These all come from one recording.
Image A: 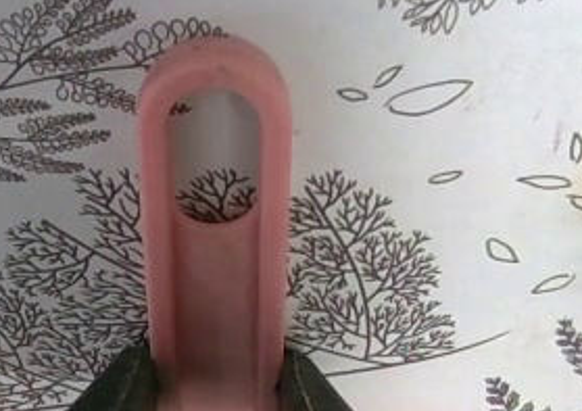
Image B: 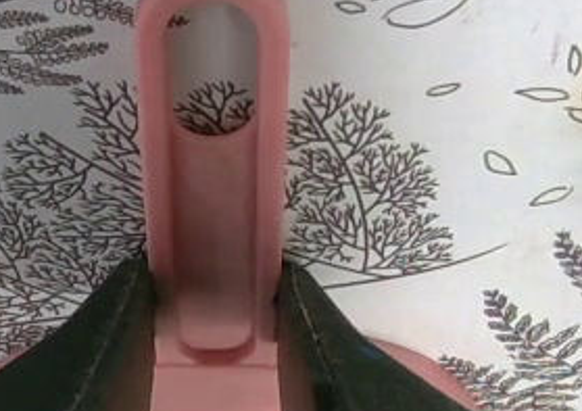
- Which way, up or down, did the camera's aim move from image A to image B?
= down
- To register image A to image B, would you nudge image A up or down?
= up
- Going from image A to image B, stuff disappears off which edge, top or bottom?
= top
